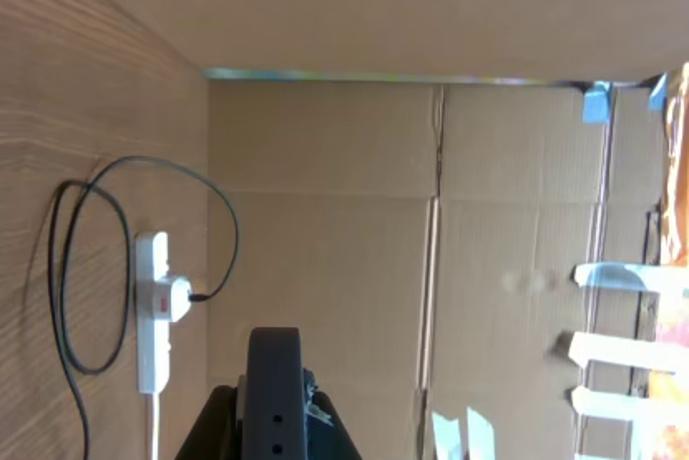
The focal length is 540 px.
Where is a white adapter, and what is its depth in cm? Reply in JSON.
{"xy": [165, 291], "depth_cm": 65.7}
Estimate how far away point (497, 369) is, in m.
1.052
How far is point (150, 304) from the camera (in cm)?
66.4
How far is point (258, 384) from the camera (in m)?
0.072
